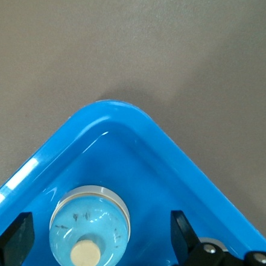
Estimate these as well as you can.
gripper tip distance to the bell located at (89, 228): 12 millimeters
